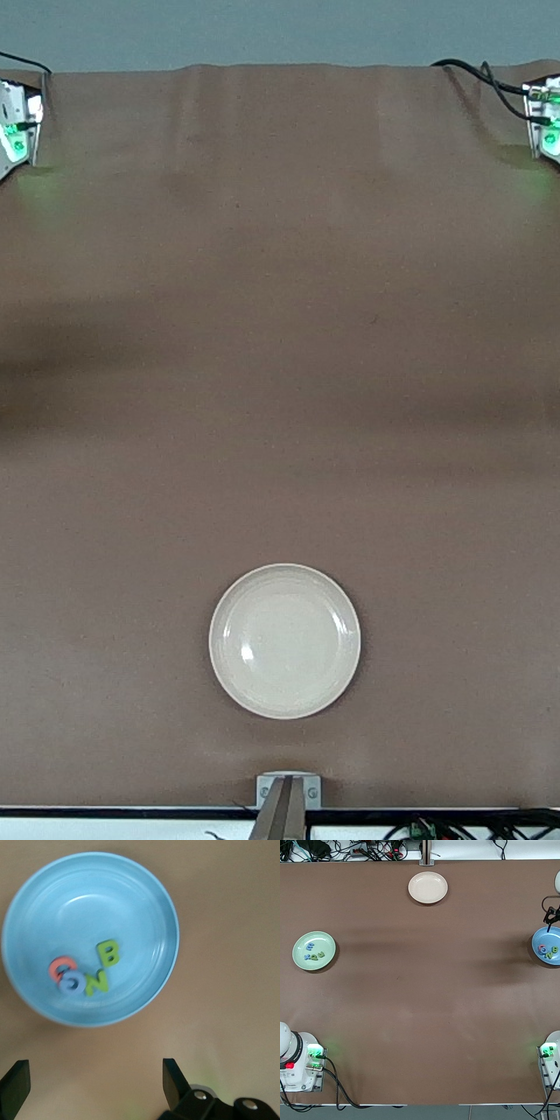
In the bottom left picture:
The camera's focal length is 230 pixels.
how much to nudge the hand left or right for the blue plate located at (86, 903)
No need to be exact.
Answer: 15 mm left
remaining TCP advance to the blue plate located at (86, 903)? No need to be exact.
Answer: 102 mm
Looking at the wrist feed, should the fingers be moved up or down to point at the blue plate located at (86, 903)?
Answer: up
